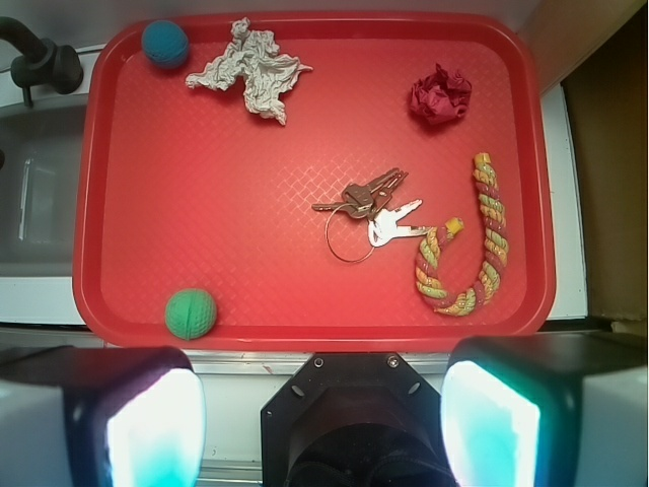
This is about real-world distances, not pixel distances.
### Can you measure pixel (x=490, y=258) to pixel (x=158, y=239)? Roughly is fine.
They're about 28 centimeters apart.

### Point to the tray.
(x=441, y=96)

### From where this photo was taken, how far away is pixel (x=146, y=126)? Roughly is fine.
It's 30 centimeters away.

